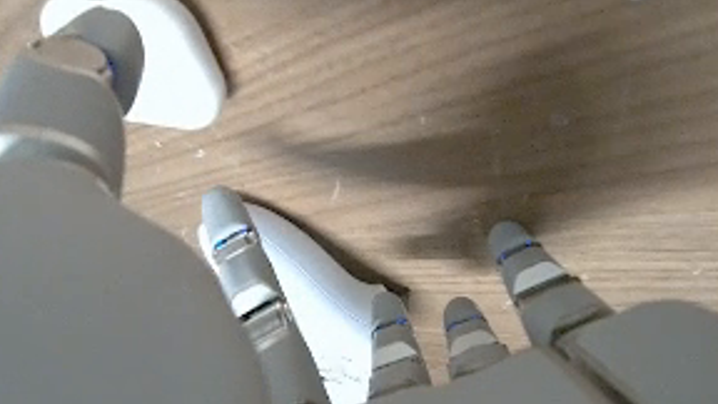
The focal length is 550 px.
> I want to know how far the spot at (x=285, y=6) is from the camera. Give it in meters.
0.172 m
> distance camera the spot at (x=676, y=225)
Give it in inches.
7.3 in
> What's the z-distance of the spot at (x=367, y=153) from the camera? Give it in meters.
0.211 m
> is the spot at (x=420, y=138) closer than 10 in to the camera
yes
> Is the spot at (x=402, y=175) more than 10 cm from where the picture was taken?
yes
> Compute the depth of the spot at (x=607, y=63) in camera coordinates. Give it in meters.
0.152 m
